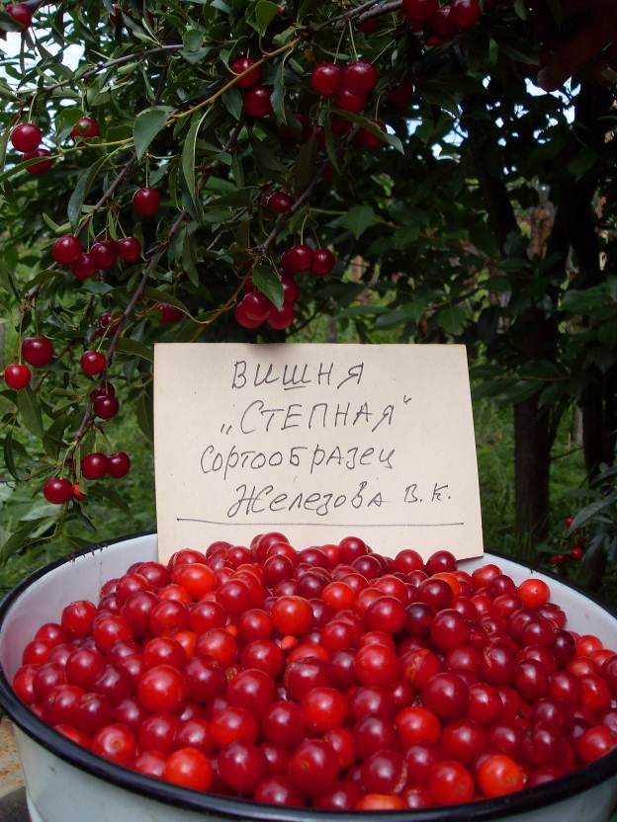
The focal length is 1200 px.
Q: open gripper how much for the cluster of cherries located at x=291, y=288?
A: Around 4.9 centimetres
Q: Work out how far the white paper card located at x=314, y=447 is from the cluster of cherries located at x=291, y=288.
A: Around 8.2 centimetres
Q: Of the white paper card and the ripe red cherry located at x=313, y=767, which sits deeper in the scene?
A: The white paper card
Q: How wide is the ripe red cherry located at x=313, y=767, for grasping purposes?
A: Around 1.6 centimetres
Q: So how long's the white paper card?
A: Around 15.6 centimetres
